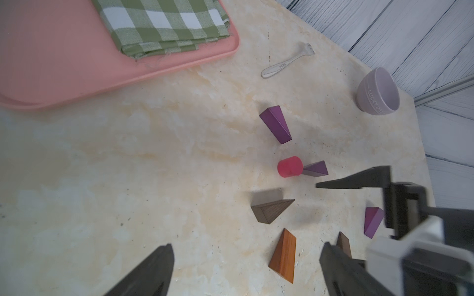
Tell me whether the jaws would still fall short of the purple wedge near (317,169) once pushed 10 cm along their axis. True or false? True
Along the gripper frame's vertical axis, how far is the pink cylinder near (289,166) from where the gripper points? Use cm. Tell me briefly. Move the gripper 4.3 cm down.
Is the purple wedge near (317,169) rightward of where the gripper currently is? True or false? True
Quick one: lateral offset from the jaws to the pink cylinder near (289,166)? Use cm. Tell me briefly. Approximately 7.4 cm to the right.
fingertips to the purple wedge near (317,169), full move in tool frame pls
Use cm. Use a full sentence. Shift 13.1 cm to the right, 6.2 cm down and 18.8 cm forward.
